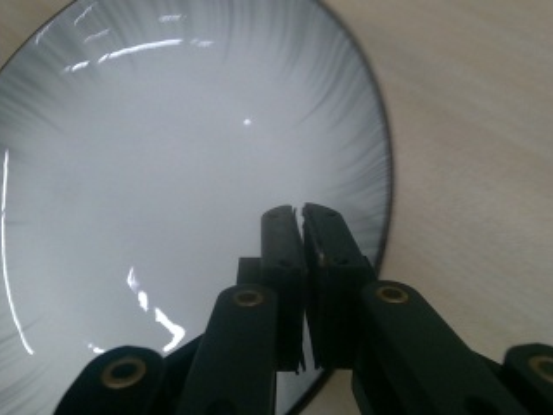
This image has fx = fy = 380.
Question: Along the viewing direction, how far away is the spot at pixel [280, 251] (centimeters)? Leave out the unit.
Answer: 8.2

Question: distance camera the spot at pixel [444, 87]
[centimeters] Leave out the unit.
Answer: 14.9

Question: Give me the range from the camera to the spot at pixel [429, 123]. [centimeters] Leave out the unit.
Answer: 14.8

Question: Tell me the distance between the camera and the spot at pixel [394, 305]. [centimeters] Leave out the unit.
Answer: 6.7

